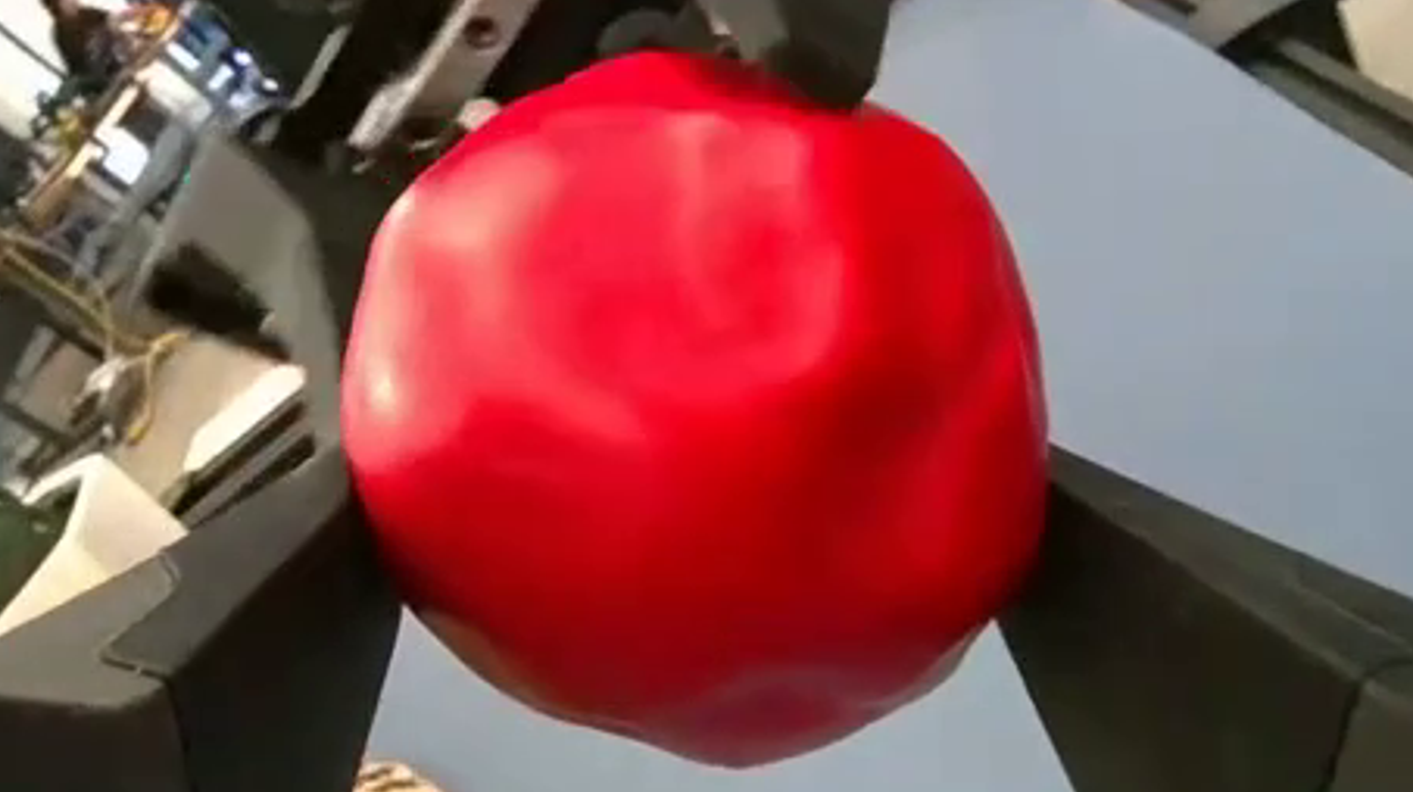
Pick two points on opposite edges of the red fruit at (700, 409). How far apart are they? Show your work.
True size: about 5.7 cm
Opposite edges: (604, 727), (795, 101)
Size in pixels = sqrt((795 - 604)^2 + (727 - 101)^2) = 654 px
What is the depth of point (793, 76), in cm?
8.8
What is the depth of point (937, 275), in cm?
8.2
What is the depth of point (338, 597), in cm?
8.3
